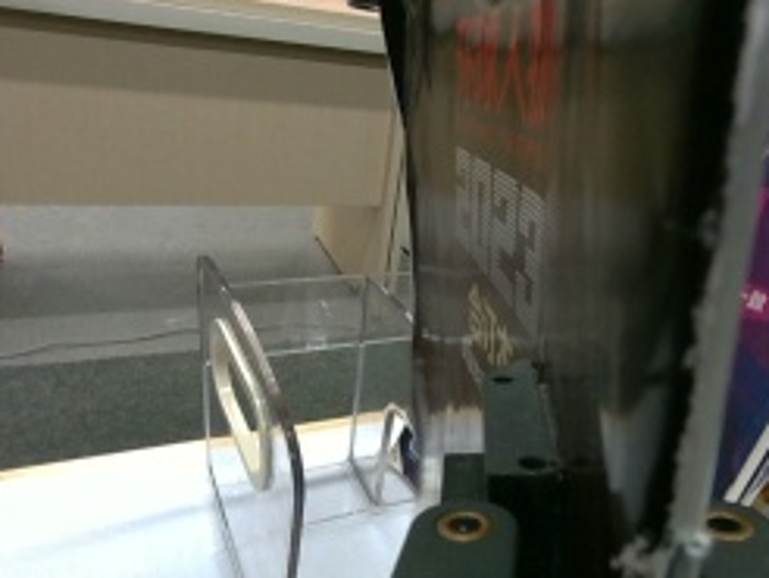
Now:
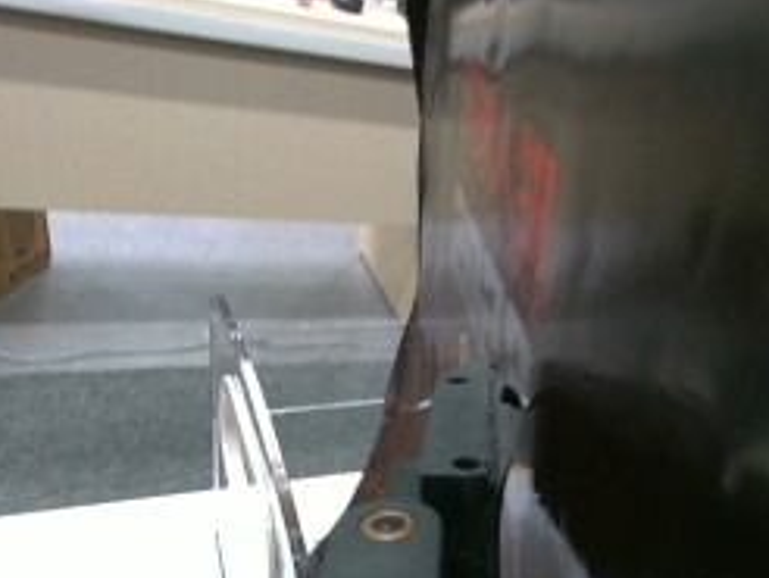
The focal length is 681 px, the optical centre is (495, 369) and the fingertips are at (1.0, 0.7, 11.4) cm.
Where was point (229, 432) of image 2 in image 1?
[225, 376]
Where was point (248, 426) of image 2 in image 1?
[246, 366]
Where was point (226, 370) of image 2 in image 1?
[216, 314]
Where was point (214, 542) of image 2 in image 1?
[212, 491]
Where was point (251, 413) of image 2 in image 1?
[247, 354]
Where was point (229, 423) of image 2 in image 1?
[224, 366]
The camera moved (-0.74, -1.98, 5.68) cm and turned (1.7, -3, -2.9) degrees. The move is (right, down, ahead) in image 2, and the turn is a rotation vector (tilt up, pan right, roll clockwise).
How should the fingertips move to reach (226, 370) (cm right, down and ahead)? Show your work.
Same point in image 1: (216, 314)
Lens distortion: small
Without the rotation = (216, 314) rotated by (-1.7, 3, 2.9) degrees = (260, 322)
Disparity in y = 322 - 370 = -48 px
Pixels from centre = 322 - 369 = -47 px
Depth = (focal length * move down - pixels from centre * move ahead) / disparity = (681 * (-1.98) - (-47) * 5.68) / (-48) = (-1348.38 - (-266.96)) / (-48) = -1081.42 / (-48) = 22.5 cm
Right of the camera = (x - centre x) * depth / focal length = (226 - 495) * 22.5 / 681 = -8.9 cm
Down from the camera = (y - centre y) * depth / focal length = (370 - 369) * 22.5 / 681 = 0.0 cm
From the fingertips = (right, down, depth) - fingertips = (-8.9, 0.0, 22.5) - (1.0, 0.7, 11.4) = (-9.9, -0.7, 11.1) cm
Between the fingers? no
